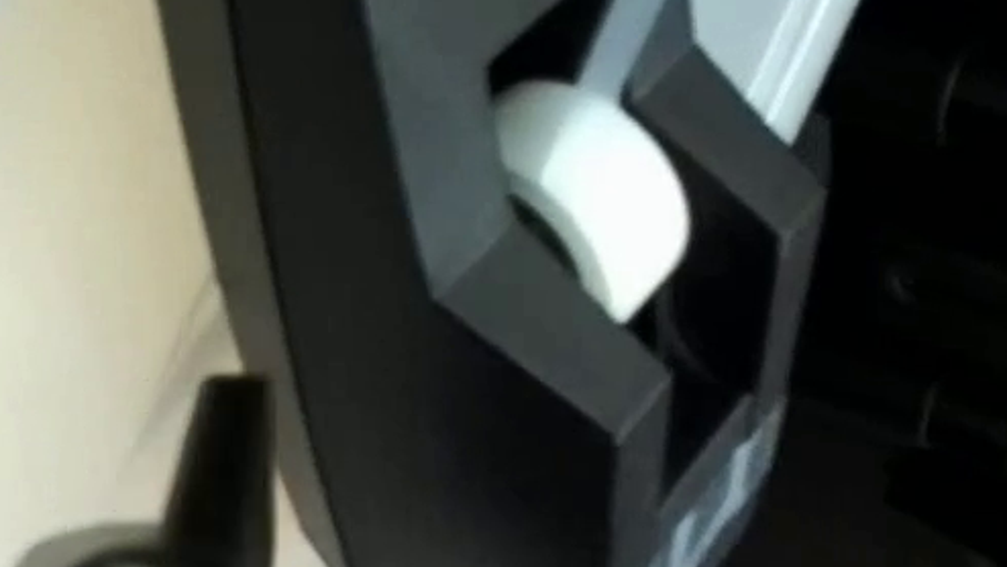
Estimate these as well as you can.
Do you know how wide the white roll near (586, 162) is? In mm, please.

19 mm

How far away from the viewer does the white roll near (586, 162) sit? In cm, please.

19.5 cm

